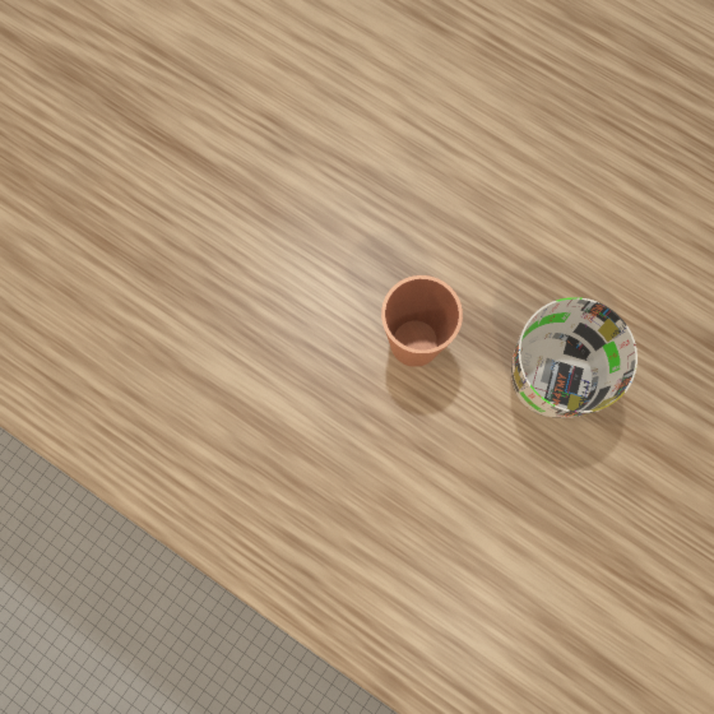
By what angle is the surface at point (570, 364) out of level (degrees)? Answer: 0
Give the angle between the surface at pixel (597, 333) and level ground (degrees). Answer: 83
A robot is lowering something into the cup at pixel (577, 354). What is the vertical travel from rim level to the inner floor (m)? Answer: 0.094
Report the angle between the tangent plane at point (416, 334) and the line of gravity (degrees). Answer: 90
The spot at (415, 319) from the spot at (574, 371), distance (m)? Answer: 0.156
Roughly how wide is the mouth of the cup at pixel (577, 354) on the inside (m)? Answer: 0.094
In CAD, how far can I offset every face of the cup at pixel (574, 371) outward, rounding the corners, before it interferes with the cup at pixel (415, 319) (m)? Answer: 0.050
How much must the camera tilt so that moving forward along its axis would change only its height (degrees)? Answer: 13
